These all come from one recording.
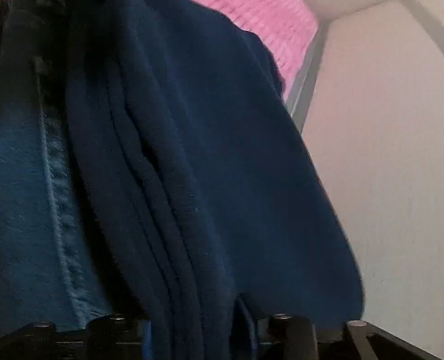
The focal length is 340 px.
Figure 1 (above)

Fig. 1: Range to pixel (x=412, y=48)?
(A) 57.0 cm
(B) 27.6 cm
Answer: A
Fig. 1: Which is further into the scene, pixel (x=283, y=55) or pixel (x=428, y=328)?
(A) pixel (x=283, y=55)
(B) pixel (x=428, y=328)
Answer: A
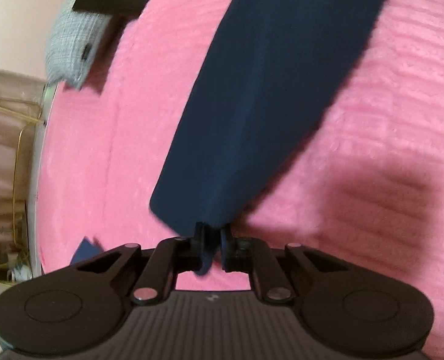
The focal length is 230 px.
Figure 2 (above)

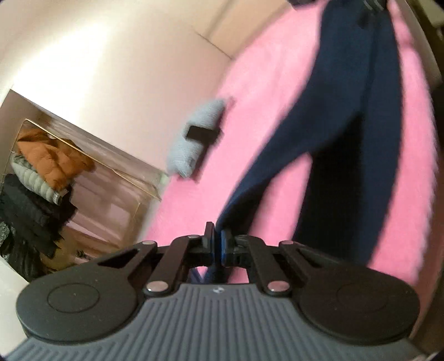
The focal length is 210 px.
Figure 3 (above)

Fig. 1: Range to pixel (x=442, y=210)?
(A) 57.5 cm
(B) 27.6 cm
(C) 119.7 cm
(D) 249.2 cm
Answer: B
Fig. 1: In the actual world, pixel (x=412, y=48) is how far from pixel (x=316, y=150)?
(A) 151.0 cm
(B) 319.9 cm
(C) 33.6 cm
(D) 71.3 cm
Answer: C
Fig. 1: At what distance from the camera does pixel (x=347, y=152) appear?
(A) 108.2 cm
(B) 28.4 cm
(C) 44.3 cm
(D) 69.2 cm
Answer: C
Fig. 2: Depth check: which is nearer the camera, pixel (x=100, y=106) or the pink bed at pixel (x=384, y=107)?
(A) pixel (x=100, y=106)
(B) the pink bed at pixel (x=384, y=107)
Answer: B
